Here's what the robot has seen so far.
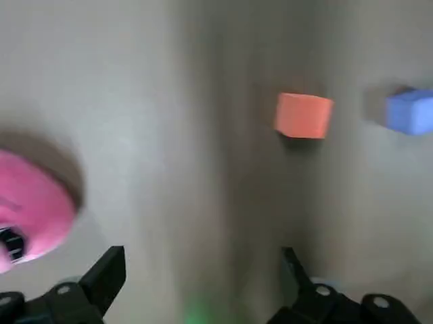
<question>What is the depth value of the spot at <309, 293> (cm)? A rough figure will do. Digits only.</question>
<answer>10</answer>
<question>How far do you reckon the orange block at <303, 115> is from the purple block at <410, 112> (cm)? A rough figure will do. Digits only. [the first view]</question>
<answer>21</answer>
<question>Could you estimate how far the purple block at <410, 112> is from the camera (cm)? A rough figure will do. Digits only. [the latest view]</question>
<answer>45</answer>
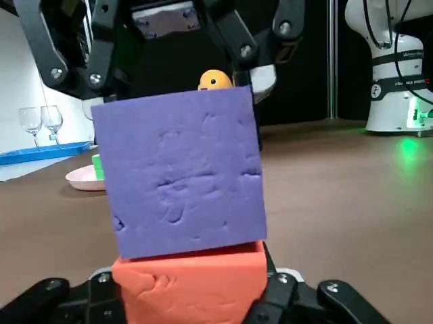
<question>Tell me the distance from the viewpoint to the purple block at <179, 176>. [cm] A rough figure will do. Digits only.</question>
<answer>9</answer>
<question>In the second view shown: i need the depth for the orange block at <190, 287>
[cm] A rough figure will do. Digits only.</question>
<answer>10</answer>
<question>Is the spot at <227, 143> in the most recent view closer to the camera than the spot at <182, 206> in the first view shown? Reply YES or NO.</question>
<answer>YES</answer>
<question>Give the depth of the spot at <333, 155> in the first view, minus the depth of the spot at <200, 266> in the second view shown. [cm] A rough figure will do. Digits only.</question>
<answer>40</answer>
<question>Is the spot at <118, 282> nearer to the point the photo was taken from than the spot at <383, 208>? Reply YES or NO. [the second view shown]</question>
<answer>YES</answer>
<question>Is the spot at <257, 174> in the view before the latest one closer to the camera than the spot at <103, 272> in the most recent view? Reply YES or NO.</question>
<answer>NO</answer>
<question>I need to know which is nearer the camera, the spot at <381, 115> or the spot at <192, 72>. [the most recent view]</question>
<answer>spot at <381, 115></answer>
